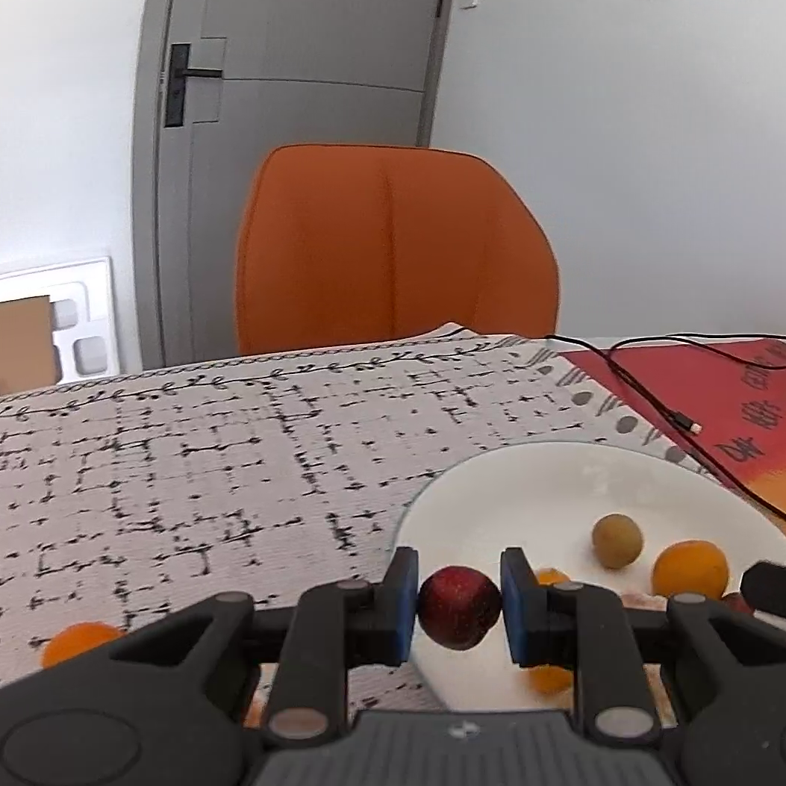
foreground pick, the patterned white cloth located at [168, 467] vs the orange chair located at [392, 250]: patterned white cloth
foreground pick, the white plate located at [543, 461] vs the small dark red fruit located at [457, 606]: small dark red fruit
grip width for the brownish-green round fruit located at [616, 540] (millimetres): 26
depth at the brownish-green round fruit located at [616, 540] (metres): 0.26
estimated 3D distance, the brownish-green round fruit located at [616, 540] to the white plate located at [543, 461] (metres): 0.06
